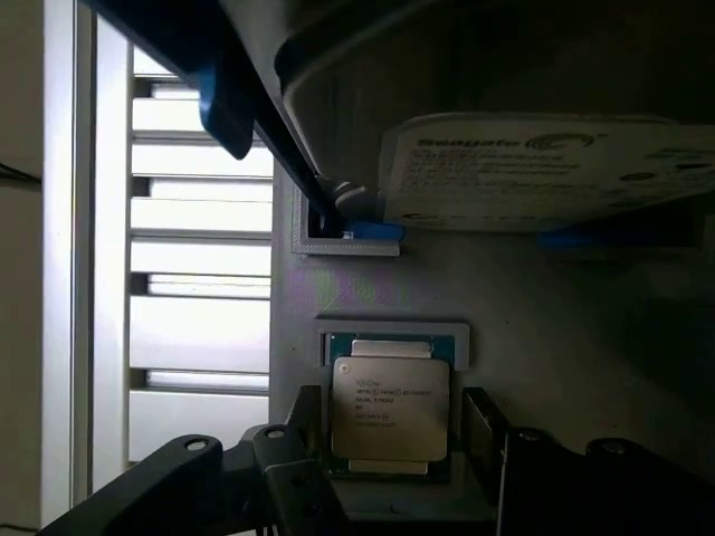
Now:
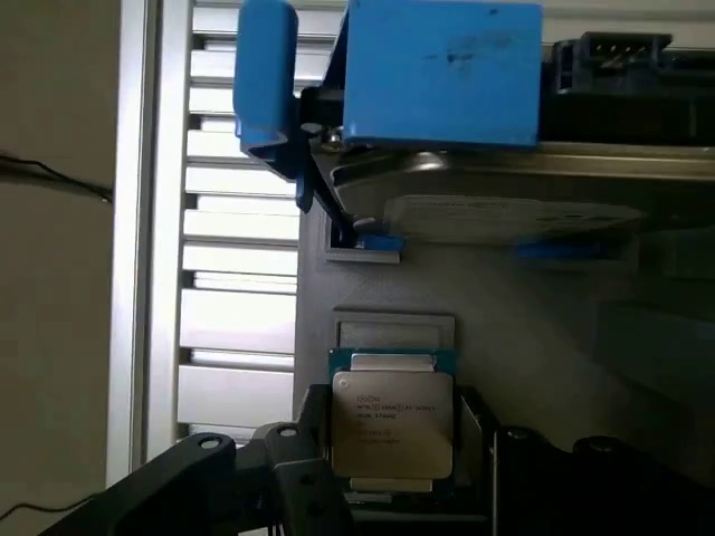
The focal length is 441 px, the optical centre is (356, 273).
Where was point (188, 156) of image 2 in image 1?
[134, 131]
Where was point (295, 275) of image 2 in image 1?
[268, 275]
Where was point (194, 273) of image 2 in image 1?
[148, 276]
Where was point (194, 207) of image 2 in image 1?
[145, 194]
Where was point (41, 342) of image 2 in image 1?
[24, 352]
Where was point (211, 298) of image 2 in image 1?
[168, 306]
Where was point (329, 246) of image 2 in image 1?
[306, 235]
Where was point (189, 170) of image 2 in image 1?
[135, 148]
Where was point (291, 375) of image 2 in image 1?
[263, 399]
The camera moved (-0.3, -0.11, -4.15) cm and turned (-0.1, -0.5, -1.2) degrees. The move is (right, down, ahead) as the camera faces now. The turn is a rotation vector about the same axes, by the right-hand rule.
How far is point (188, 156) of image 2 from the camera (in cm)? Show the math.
Match in image 1: (134, 131)
Lens distortion: small
Corrected for the turn = (134, 131) rotated by (0.1, 0.5, 1.2) degrees = (142, 126)
Disparity in x = 142 - 188 = -46 px
Pixels from centre = 142 - 356 = -214 px
Depth = (focal length * move right - pixels from centre * move ahead) / disparity = (441 * (-0.3) - (-214) * (-4.15)) / (-46) = (-132.3 - 888.1) / (-46) = -1020.4 / (-46) = 22.2 cm
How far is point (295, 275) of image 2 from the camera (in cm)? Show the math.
Match in image 1: (268, 275)
Lens distortion: small
Corrected for the turn = (268, 275) rotated by (0.1, 0.5, 1.2) degrees = (272, 272)
Disparity in x = 272 - 295 = -23 px
Pixels from centre = 272 - 356 = -84 px
Depth = (focal length * move right - pixels from centre * move ahead) / disparity = (441 * (-0.3) - (-84) * (-4.15)) / (-23) = (-132.3 - 348.6) / (-23) = -480.9 / (-23) = 20.9 cm
